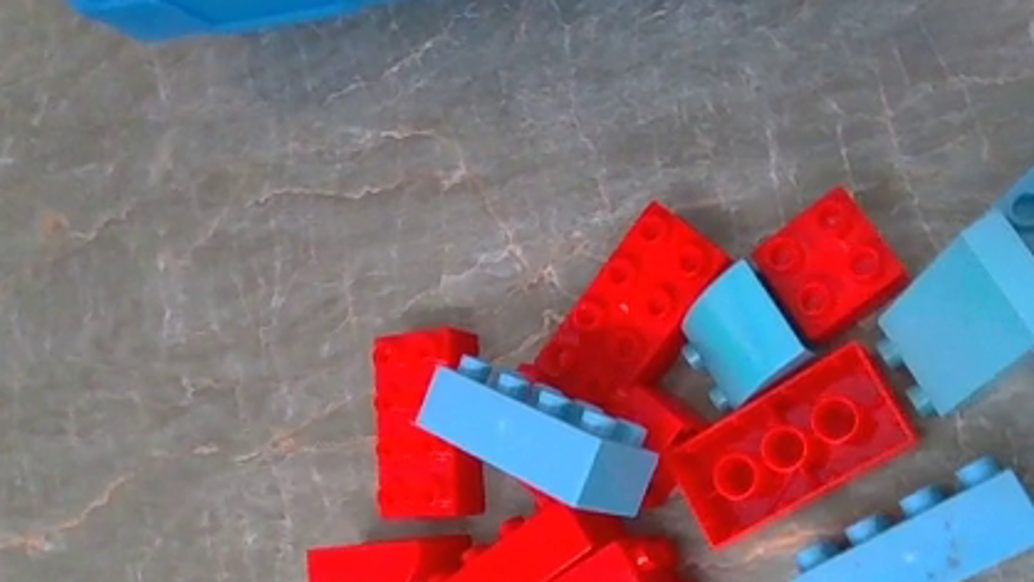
Prompt: How wide is the red lego @ (832, 422) where the fingers would close on it (centimetres)? Just the number.
Response: 3.2

Prompt: How long is the red lego @ (832, 422) in actual size (centimetres)? Just the number.
Response: 6.5

Prompt: The red lego @ (832, 422) is how far from the camera (centimetres)? Just the number.
Response: 26.6

Prompt: How far back from the lens is the blue two-by-four lego @ (951, 536) (centimetres)? Just the number.
Response: 24.0

